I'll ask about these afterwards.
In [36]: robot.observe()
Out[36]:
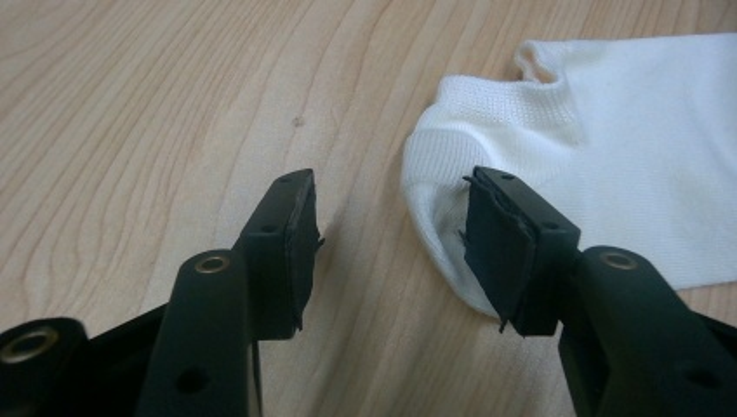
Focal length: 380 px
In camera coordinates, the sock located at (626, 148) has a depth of 106 millimetres.
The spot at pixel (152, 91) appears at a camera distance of 135 millimetres.
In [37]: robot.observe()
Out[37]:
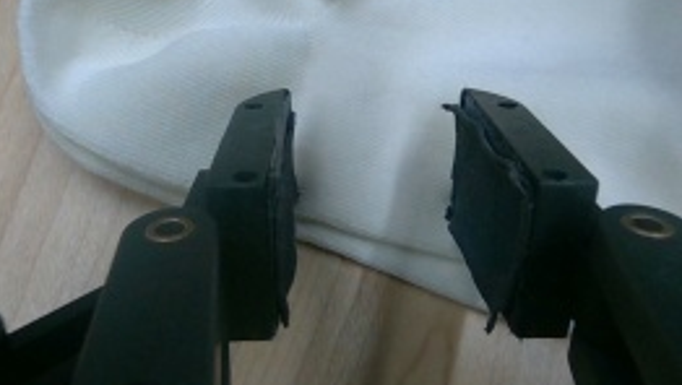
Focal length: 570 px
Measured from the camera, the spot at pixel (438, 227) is 104 millimetres away.
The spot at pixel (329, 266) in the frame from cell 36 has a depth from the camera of 108 millimetres.
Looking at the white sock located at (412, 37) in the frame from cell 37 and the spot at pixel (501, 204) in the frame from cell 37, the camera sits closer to the spot at pixel (501, 204) in the frame from cell 37.
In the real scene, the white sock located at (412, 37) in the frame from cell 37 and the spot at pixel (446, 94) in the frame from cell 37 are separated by 15 millimetres, point to point.
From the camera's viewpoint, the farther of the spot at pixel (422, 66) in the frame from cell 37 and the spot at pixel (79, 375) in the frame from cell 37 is the spot at pixel (422, 66) in the frame from cell 37.
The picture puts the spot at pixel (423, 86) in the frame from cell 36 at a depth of 130 millimetres.
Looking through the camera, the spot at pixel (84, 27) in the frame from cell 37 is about 108 millimetres away.
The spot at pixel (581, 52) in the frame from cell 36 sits 118 millimetres from the camera.
